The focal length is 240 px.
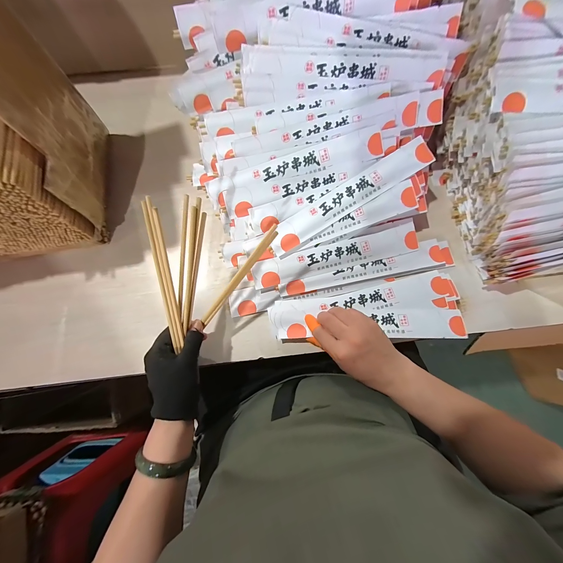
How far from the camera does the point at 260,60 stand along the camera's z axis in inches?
13.30

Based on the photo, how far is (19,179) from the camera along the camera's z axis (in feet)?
0.952

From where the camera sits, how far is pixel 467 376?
3.325ft

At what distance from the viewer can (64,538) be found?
0.493 m

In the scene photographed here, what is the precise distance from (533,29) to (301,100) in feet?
1.043

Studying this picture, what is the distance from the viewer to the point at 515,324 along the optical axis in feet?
1.236

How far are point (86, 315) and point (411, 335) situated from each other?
20.89 inches

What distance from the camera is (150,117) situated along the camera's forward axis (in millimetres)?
511

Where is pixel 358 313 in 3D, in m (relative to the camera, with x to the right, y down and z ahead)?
(0.106, 0.044, 0.329)

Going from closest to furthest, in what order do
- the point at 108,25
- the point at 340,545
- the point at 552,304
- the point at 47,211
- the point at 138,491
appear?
the point at 340,545 < the point at 138,491 < the point at 47,211 < the point at 552,304 < the point at 108,25

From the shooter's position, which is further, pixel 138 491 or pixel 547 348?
pixel 547 348

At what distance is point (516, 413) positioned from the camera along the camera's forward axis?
2.993 feet

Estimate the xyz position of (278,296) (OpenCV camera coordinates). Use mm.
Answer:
(-5, 24, 398)

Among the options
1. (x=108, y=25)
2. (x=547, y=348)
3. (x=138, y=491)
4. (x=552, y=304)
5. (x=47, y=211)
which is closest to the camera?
(x=138, y=491)

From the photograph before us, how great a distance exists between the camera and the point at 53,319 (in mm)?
402

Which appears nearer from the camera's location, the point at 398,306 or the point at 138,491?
the point at 138,491

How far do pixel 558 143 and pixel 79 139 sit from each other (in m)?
0.686

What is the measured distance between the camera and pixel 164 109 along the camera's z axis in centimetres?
51.5

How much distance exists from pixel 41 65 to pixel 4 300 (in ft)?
1.258

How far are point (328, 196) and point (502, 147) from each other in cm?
23.7

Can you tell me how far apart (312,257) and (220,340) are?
0.204 metres

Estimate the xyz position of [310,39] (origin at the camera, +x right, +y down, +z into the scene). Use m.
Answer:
(0.041, -0.343, 0.340)

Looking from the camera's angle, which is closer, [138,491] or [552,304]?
[138,491]
